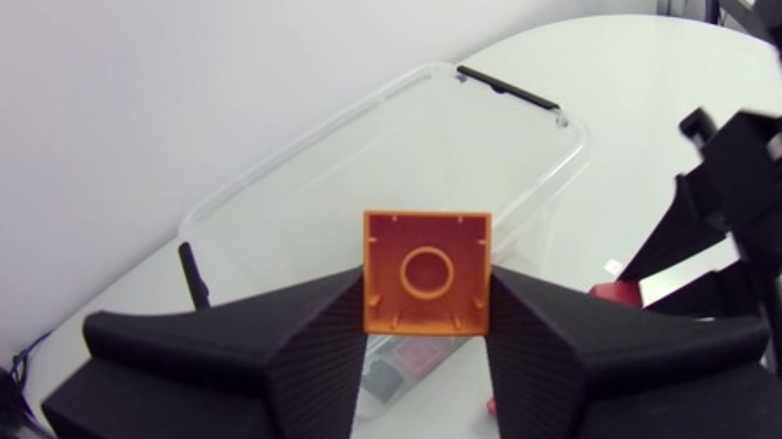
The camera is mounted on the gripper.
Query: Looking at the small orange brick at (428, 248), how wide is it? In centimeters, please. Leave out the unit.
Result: 3.2
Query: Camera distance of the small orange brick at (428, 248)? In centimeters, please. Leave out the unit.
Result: 9.7
